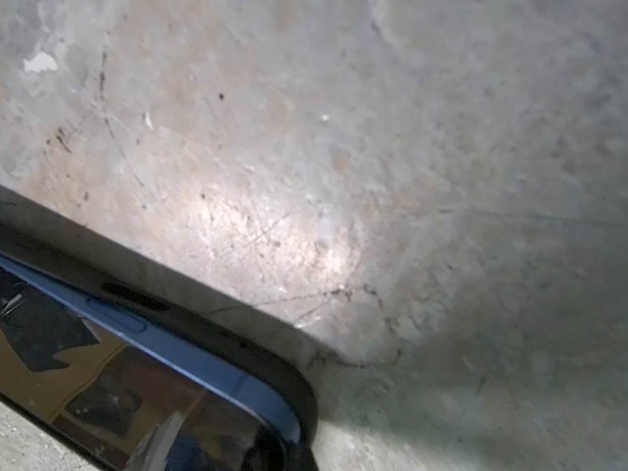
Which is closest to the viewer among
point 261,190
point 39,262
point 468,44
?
point 468,44

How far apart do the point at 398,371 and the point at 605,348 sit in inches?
1.42

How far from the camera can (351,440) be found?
0.104 metres

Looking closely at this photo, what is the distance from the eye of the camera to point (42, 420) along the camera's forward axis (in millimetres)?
137

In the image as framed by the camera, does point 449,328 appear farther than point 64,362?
No

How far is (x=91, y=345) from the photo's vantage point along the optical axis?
11.2 centimetres

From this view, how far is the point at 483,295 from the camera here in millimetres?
79

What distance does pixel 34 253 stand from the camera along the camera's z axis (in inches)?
4.34

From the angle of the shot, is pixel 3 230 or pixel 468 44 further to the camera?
pixel 3 230

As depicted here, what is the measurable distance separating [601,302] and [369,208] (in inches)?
1.56

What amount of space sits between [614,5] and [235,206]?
6.8cm

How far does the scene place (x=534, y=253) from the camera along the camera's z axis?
0.240 feet

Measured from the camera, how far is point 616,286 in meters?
0.071

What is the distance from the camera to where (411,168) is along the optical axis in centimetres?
7.4

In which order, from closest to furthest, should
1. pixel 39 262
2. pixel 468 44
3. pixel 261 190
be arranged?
pixel 468 44
pixel 261 190
pixel 39 262

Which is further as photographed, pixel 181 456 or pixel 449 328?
pixel 181 456

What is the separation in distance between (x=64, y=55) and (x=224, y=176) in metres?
0.046

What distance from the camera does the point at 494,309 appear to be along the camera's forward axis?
3.12 inches

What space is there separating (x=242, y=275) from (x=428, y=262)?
41 mm

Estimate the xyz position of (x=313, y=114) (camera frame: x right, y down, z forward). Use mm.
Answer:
(0, -21, 76)

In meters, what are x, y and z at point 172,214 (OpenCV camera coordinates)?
(-0.034, -0.005, 0.096)

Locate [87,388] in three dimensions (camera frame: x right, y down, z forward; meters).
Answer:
(-0.069, 0.043, 0.120)
